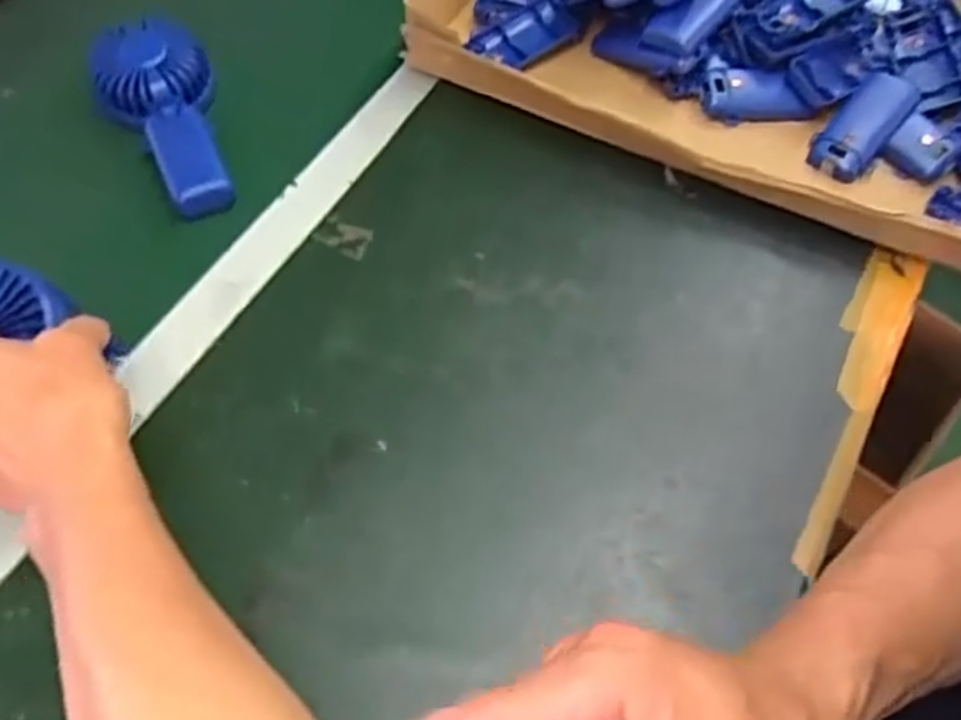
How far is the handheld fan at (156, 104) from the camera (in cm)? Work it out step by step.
Endpoints: (143, 18), (193, 219)
Actual size ≈ 15.8 cm
Apparent size = √((193 - 143)² + (219 - 18)²) = 207 px
Focal length ≈ 860 px
Distance from the camera = focal length · actual size / apparent size = 860 · 15.8 / 207 = 65.6 cm
